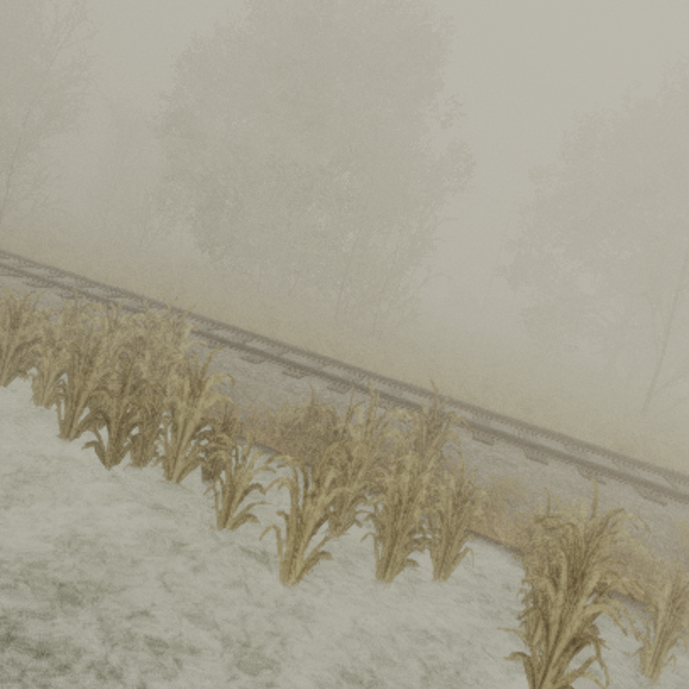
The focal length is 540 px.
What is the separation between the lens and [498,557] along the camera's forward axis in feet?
26.9

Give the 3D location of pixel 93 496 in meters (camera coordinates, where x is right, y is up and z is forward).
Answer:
(-3.14, -1.85, 6.89)

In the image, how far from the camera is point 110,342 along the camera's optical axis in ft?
31.5

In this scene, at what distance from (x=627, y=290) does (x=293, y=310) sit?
17.3m

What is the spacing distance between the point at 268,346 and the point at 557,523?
339 inches

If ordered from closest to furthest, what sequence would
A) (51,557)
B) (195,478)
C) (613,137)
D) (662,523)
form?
(51,557)
(195,478)
(662,523)
(613,137)

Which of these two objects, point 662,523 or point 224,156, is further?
point 224,156

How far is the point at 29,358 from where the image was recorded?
351 inches

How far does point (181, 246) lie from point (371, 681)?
33.5 metres

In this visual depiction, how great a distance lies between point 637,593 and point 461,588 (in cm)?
274

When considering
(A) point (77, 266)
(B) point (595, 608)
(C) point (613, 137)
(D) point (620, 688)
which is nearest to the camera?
(B) point (595, 608)

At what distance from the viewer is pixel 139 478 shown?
297 inches

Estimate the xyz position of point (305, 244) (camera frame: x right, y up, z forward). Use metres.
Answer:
(-2.00, 5.12, 26.69)

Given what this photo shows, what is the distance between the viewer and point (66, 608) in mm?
5079

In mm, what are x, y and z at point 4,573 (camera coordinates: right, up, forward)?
(-3212, -2112, 5249)

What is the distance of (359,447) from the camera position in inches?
287

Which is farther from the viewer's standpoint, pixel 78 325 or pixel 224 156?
pixel 224 156

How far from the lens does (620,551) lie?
8663 mm

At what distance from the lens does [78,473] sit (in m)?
7.31

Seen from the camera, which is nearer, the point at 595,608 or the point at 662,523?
the point at 595,608

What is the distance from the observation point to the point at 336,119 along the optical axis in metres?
23.5

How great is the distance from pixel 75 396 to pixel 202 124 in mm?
24853

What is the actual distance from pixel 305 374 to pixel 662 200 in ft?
73.3
